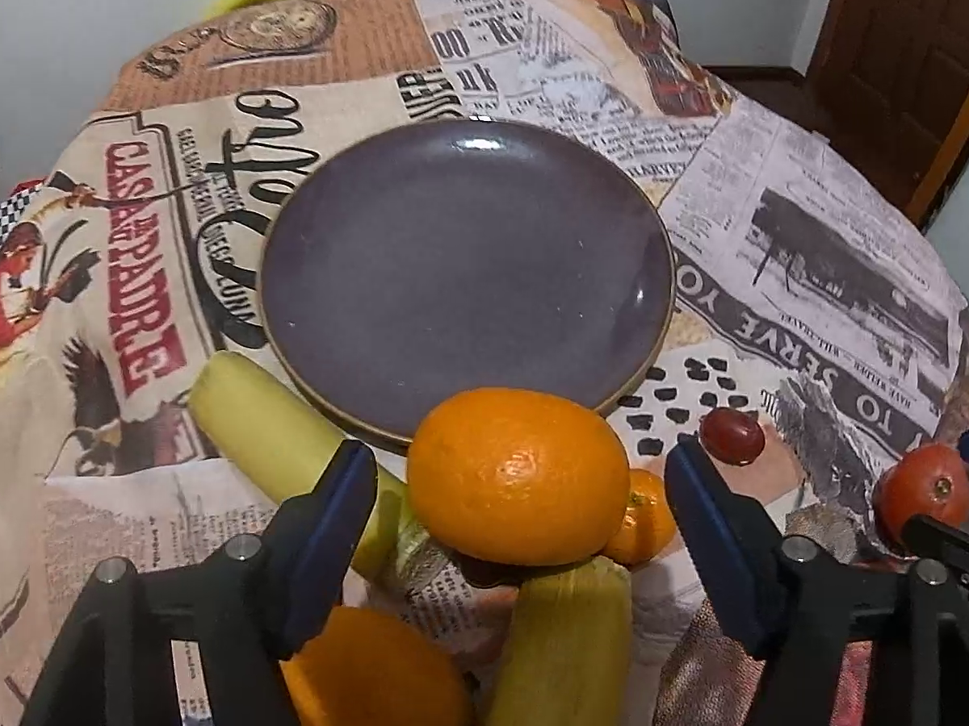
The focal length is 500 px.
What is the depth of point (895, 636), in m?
0.050
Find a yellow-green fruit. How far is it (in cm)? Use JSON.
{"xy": [258, 423], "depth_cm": 15.1}
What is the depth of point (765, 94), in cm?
171.8
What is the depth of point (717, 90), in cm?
40.5
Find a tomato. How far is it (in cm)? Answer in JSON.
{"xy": [931, 481], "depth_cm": 15.3}
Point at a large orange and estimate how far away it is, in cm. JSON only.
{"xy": [513, 474], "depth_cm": 11.2}
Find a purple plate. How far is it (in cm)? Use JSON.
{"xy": [442, 260], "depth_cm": 23.3}
